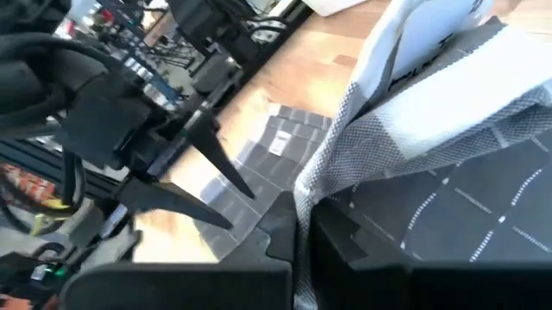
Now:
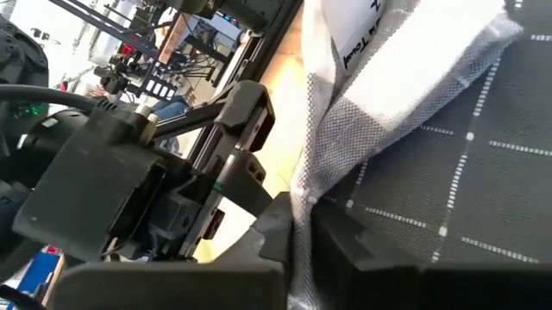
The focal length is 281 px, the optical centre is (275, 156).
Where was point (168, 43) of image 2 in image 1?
[157, 29]
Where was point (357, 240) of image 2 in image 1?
on the gripper
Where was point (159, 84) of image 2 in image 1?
[138, 64]
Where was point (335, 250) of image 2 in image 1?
on the gripper
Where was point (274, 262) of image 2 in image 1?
on the gripper
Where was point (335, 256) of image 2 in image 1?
on the gripper
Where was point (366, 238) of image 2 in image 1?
on the gripper
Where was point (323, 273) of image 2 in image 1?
on the gripper
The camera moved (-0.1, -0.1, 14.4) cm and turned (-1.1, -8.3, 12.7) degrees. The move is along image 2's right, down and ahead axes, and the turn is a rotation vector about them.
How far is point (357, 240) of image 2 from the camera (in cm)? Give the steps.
Same point in image 1: it moves with the camera, so can't triangulate
Depth by eye ≈ 6.5 cm
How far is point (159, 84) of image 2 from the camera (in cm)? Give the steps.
Same point in image 1: (138, 64)
Lens distortion: small
With the camera's turn undone = (138, 64) rotated by (1.1, 8.3, -12.7) degrees = (168, 90)
Shift in x = 168 − 159 = 9 px, too small to triangulate
Depth by eye ≈ 170.6 cm
